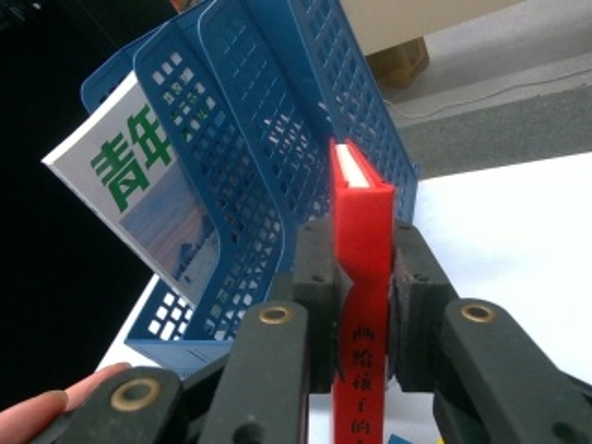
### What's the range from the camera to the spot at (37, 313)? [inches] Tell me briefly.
48.3 in.

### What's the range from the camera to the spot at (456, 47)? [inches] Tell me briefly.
76.5 in.

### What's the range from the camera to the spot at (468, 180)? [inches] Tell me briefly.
17.3 in.

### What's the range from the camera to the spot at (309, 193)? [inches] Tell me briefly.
16.8 in.

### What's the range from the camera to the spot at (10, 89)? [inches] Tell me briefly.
46.6 in.

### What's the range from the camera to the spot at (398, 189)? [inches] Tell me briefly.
16.5 in.

